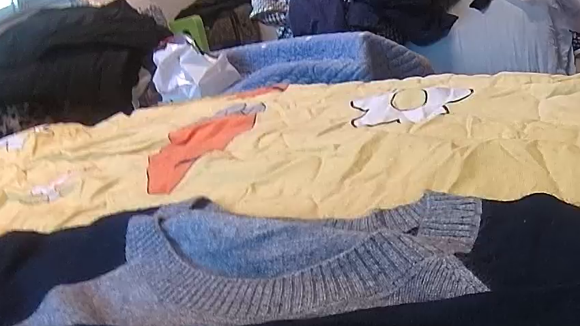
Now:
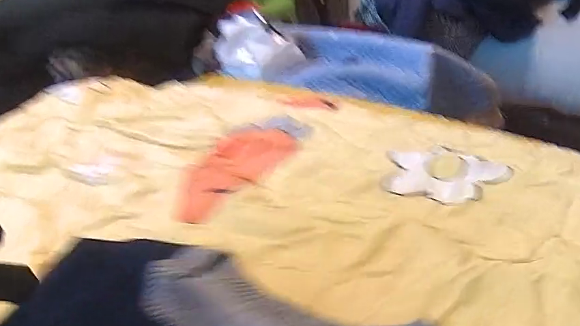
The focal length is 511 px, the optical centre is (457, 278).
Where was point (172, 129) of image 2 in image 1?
[123, 142]
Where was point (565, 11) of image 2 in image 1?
[476, 3]
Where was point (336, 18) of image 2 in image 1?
hidden
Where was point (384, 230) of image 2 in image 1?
[364, 147]
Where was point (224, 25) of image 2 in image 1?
[155, 55]
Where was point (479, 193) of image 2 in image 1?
[446, 109]
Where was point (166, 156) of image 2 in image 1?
[122, 158]
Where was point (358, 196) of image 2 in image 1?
[328, 133]
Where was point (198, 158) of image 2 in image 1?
[155, 150]
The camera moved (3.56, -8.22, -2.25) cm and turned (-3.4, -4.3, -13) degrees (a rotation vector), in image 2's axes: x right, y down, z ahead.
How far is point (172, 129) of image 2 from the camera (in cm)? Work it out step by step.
Same point in image 1: (123, 142)
Lens distortion: too large to triangulate
Estimated depth ≈ 48.1 cm
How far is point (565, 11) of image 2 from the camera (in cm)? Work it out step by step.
Same point in image 1: (476, 3)
Lens distortion: too large to triangulate
Estimated depth ≈ 141.2 cm
